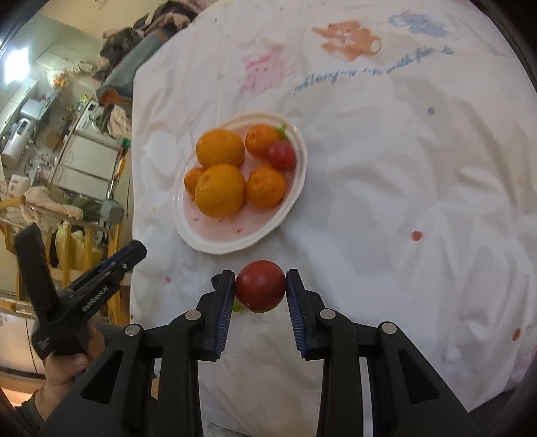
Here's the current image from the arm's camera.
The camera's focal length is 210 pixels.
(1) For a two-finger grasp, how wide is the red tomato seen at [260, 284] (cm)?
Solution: The red tomato seen at [260, 284]: about 3.2 centimeters.
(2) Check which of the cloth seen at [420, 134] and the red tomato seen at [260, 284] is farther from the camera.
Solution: Probably the cloth.
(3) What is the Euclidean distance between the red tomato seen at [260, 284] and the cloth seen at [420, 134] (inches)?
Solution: About 8.2 inches apart.
